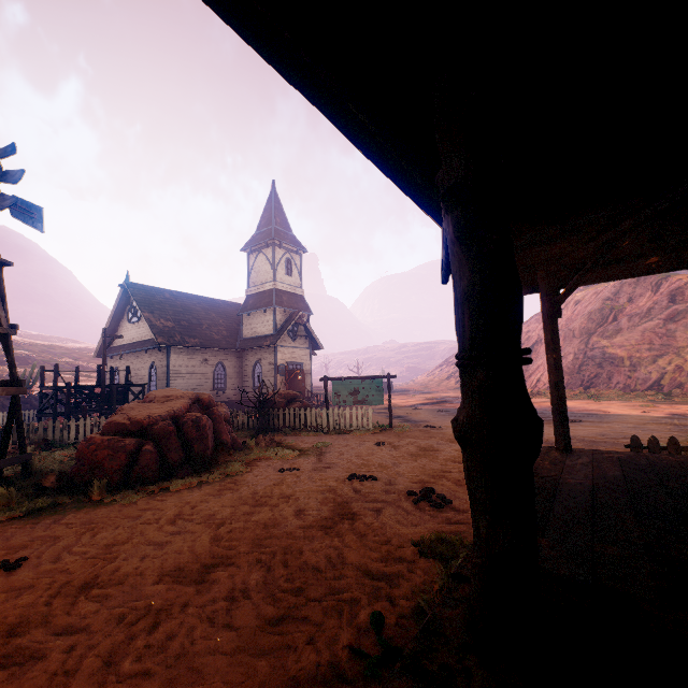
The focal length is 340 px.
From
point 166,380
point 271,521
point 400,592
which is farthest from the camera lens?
point 166,380

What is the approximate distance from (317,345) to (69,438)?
698 inches

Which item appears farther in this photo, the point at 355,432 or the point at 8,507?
the point at 355,432

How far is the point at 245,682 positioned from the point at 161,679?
62 cm

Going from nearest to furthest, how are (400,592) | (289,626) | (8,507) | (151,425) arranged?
1. (289,626)
2. (400,592)
3. (8,507)
4. (151,425)

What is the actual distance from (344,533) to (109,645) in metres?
2.69

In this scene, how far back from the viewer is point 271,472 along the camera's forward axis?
27.0 ft

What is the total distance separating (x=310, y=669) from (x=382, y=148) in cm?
375

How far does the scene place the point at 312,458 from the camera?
9.49 metres

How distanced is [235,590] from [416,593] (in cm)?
182

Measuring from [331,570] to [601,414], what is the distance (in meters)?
18.1

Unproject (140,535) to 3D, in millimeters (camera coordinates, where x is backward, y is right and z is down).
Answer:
(-4969, -2942, 2772)

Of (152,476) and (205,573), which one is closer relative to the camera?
(205,573)

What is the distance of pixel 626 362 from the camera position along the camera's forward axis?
29391 mm

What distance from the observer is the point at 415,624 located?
2.93m

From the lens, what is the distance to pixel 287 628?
9.75 ft

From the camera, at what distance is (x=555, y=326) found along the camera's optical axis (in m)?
5.07

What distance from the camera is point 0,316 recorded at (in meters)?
8.16

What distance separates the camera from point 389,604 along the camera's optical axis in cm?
320

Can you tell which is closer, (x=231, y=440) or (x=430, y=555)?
(x=430, y=555)

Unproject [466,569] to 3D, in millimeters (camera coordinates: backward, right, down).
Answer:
(-1941, 689, 1271)

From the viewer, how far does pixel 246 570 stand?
12.8ft

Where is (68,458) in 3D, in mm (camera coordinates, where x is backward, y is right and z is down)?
(-10680, -8560, 3554)
